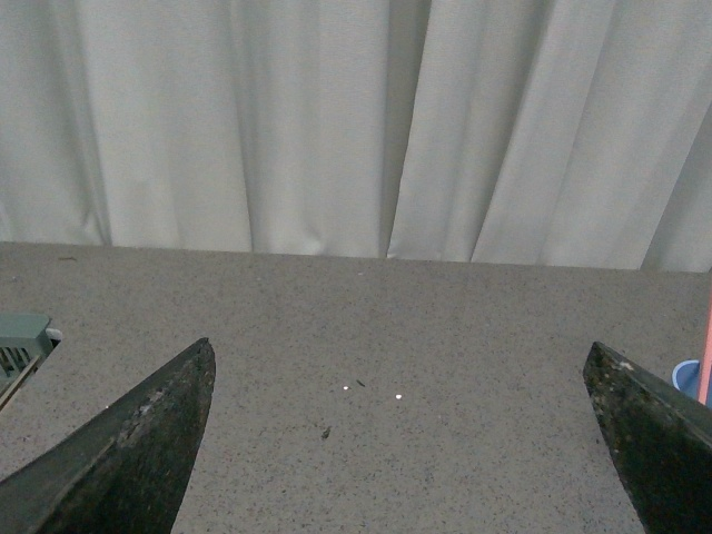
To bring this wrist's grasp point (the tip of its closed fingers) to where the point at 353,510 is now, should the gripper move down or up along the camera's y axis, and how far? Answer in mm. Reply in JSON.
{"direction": "down", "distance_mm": 168}

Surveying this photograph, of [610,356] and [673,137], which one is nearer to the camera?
[610,356]

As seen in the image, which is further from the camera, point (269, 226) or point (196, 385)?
point (269, 226)

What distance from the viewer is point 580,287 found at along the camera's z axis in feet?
2.095

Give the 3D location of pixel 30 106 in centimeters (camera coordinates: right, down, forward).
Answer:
(-40.2, -20.7, 54.4)

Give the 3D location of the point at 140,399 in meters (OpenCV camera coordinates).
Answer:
(-0.037, 0.022, 0.076)

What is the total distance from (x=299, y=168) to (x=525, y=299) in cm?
35.4

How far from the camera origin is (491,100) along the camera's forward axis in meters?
0.553

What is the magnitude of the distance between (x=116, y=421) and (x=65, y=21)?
2.020ft

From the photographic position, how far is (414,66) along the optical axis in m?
0.536

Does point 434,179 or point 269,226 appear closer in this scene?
point 434,179

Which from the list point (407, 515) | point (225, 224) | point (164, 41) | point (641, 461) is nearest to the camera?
point (641, 461)

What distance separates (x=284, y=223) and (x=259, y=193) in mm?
55

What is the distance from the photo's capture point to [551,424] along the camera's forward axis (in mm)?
431

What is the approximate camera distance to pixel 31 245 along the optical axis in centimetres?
63.9

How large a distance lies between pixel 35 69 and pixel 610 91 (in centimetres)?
70.2

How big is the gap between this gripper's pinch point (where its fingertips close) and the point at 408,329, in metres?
0.439

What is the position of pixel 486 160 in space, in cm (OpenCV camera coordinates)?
(17.7, -15.2, 59.6)

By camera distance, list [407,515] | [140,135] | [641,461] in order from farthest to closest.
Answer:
1. [140,135]
2. [407,515]
3. [641,461]

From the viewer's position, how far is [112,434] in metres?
0.068

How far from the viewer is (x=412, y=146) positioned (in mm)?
565

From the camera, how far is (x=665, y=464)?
76mm

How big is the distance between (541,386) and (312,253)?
14.23 inches

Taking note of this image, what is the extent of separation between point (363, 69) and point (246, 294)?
1.020 feet

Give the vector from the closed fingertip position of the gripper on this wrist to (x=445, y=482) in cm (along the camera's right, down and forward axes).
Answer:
(6.6, 15.8, 27.2)

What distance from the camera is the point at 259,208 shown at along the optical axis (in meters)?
0.634

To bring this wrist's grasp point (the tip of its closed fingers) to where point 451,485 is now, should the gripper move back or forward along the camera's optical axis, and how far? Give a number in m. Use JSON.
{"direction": "forward", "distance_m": 0.270}
